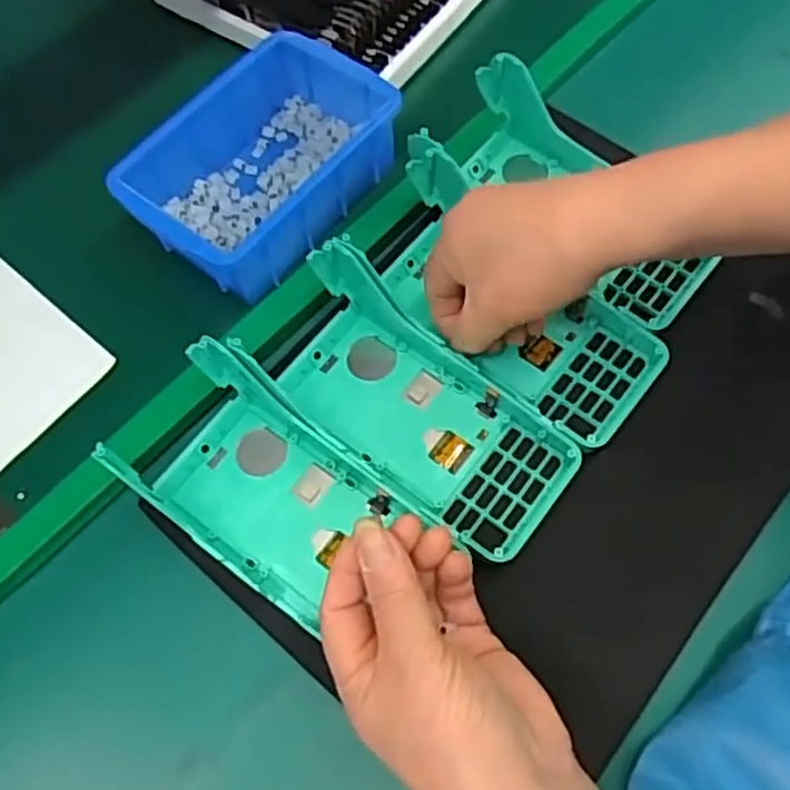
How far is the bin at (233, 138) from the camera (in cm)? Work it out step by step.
Edges: (357, 63), (171, 250)
True size ≈ 15.2 cm
Size in pixels = sqrt((357 - 171)^2 + (250 - 63)^2) = 264 px
Focal length ≈ 750 px
Depth = focal length * true size / size in pixels = 750 * 15.2 / 264 = 43.2 cm
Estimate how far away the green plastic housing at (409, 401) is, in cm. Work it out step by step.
Edges: (308, 256), (569, 481)
True size ≈ 17.2 cm
Size in pixels = sqrt((569 - 308)^2 + (481 - 256)^2) = 345 px
Depth = focal length * true size / size in pixels = 750 * 17.2 / 345 = 37.4 cm
